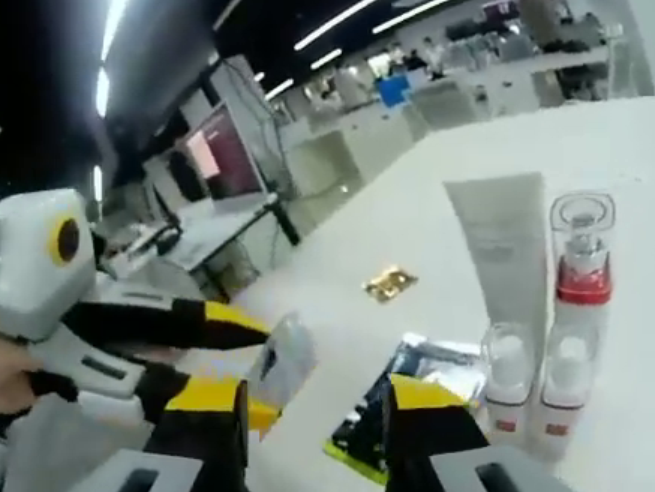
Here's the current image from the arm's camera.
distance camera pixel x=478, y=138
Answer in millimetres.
Approximately 843 mm.
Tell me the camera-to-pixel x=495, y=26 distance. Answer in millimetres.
Approximately 3389 mm.
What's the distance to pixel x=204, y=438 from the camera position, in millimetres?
Approximately 69 mm.
